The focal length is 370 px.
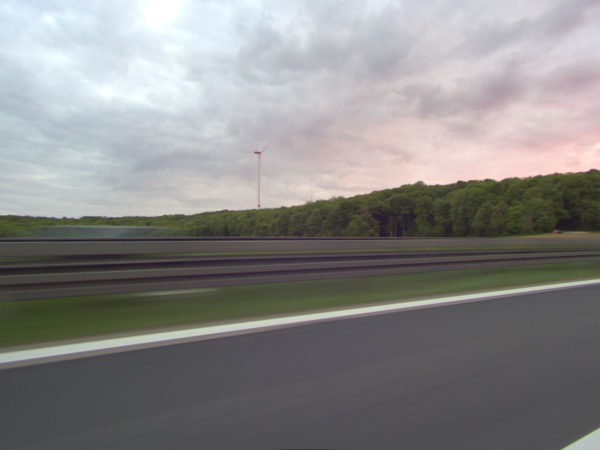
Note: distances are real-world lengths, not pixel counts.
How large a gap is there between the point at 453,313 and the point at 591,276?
324 inches

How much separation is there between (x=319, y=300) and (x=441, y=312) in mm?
2189

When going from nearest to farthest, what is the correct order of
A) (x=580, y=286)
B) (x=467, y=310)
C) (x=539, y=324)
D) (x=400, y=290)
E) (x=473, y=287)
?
(x=539, y=324), (x=467, y=310), (x=400, y=290), (x=473, y=287), (x=580, y=286)

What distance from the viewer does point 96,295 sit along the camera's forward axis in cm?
520

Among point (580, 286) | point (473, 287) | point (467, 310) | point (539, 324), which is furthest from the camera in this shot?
point (580, 286)

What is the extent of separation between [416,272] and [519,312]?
2.26 m

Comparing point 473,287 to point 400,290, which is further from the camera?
point 473,287

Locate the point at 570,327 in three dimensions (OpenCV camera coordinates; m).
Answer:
(4.18, 1.52, 5.59)

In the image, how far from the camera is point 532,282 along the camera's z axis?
32.4 feet

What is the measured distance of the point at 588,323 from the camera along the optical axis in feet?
19.2

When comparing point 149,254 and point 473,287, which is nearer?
point 149,254

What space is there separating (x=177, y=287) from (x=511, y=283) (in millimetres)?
8224

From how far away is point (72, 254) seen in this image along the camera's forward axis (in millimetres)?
5246

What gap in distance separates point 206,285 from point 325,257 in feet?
14.3

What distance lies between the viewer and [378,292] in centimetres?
762

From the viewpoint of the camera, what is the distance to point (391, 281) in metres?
8.61

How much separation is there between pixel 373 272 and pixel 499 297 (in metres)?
2.73

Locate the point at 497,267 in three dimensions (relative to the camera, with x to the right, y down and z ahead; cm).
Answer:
(582, 122, 1075)

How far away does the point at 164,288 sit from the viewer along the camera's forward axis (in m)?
5.62

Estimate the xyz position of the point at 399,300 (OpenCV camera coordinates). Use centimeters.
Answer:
(197, 145, 727)

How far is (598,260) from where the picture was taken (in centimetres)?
1410

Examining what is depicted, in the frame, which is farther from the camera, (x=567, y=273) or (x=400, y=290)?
(x=567, y=273)

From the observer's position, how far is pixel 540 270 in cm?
1180
